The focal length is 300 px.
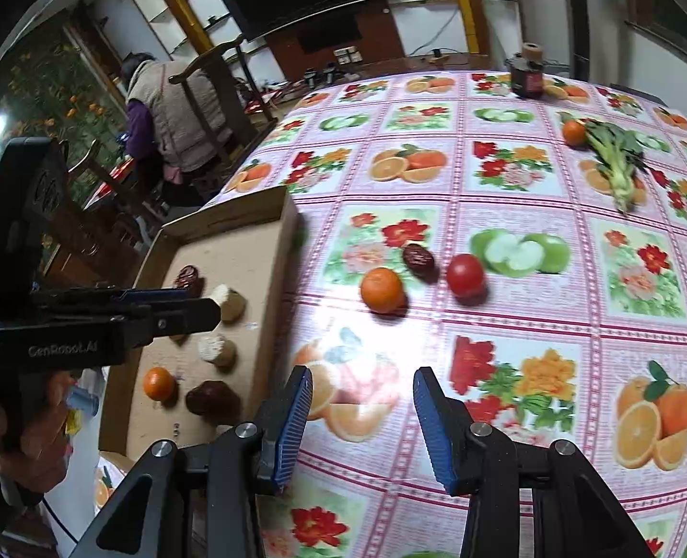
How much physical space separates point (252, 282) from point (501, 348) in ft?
0.758

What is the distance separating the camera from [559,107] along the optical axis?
30.1cm

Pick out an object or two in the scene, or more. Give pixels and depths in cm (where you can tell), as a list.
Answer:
- person (170, 112): 95.7 cm
- dark date (417, 259): 21.9 cm
- dark jar (528, 76): 30.1 cm
- leafy green vegetable (617, 158)
- red tomato (466, 274): 19.0 cm
- small orange (159, 383): 22.6 cm

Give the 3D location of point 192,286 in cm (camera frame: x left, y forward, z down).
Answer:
(16.3, 29.0, 0.6)

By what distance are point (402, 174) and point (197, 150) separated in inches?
47.45

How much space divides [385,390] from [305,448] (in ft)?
0.235

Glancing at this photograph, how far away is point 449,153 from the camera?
304 millimetres

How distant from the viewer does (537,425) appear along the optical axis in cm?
13.8

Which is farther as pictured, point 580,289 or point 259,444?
point 580,289

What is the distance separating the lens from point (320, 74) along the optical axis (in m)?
1.866

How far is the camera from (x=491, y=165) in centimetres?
27.3

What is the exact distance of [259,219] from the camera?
0.337 metres

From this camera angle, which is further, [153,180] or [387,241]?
[153,180]

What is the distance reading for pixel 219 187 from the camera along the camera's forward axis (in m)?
1.399

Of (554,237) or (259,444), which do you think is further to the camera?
(554,237)

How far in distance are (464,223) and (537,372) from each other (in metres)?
0.141

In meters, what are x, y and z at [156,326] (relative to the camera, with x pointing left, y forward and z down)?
(0.094, 0.125, 0.022)

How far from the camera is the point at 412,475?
15.1 centimetres
